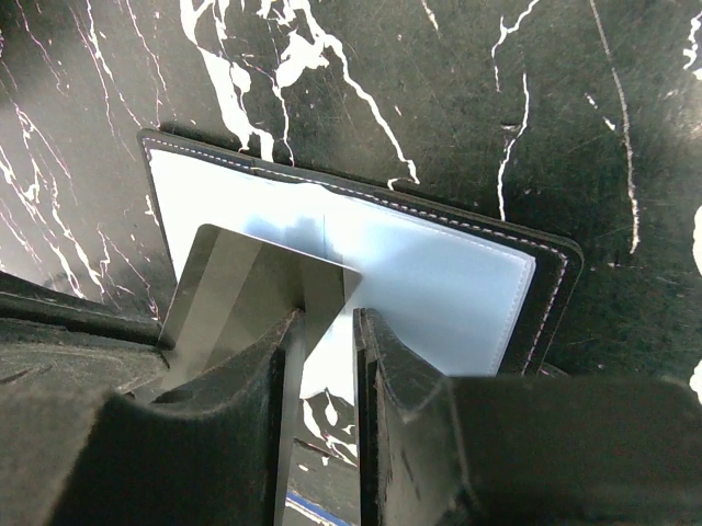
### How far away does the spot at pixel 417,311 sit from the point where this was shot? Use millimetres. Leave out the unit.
134

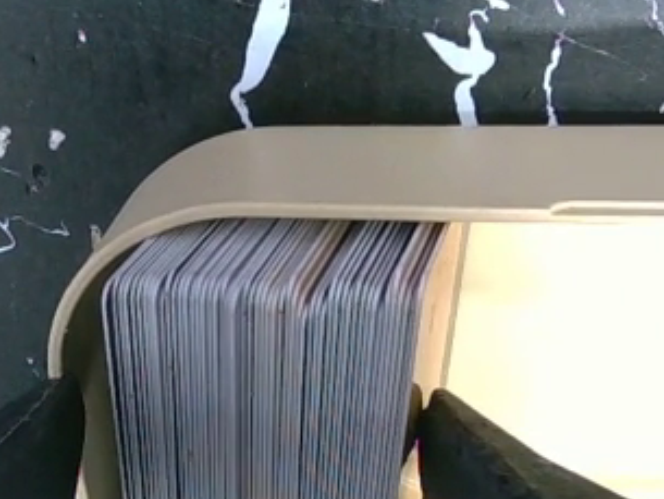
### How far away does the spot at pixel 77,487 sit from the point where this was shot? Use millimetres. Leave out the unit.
141

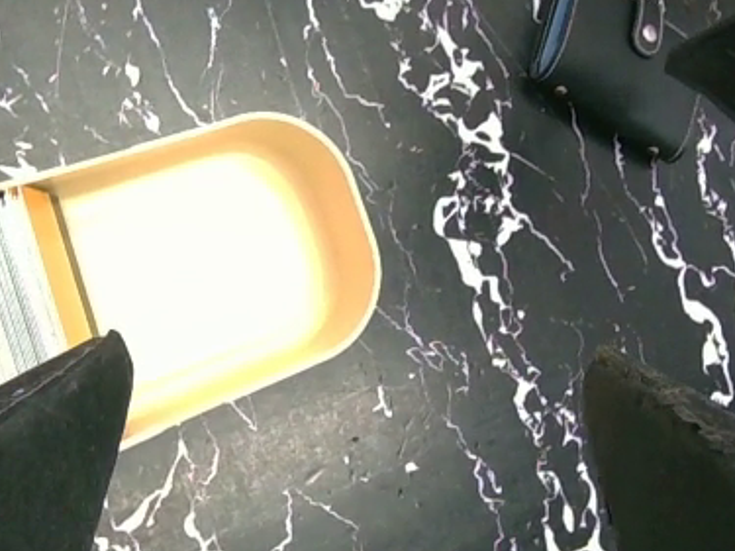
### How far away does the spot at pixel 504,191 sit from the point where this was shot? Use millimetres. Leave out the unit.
404

